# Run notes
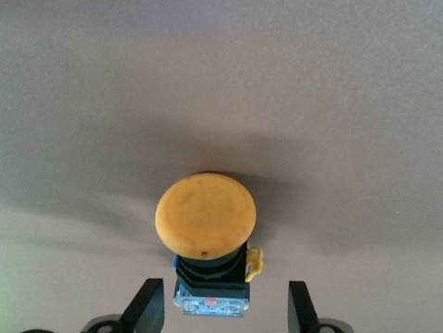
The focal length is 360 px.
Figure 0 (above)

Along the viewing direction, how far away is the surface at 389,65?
Close to 4.3 in.
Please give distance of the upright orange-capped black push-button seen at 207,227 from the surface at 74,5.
The distance is about 3.2 in.
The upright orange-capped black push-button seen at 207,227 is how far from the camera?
Close to 5.1 in.
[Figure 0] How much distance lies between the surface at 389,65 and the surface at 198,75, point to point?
My estimate is 2.4 in.
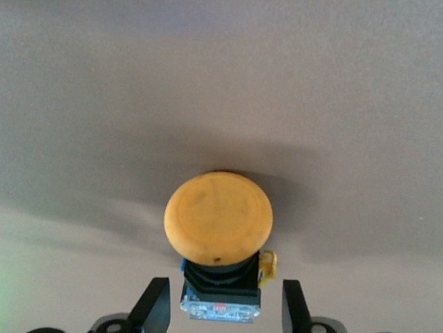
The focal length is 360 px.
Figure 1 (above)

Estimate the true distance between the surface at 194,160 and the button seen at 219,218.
Roughly 1.1 in.
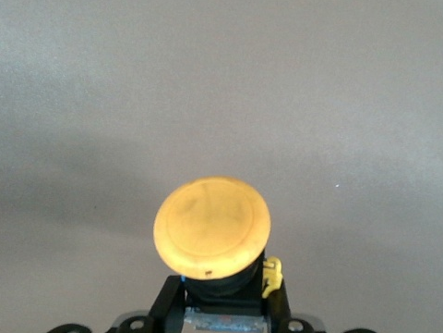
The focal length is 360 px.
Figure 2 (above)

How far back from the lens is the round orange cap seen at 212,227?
I'd say 4.6 in.
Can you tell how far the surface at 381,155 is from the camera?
The surface at 381,155 sits about 11.8 in away.
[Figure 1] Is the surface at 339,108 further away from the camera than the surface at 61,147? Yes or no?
No.
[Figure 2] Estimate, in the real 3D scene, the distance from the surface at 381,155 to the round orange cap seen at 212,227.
That's roughly 9.2 in.
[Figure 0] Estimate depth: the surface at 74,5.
Depth: 4.2 in.
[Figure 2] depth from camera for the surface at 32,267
I'd say 11.6 in.
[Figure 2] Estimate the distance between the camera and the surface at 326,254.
Its depth is about 12.1 in.
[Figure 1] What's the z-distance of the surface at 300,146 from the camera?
The camera is 5.0 in from the surface at 300,146.
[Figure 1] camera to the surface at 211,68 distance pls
4.3 in, roughly.
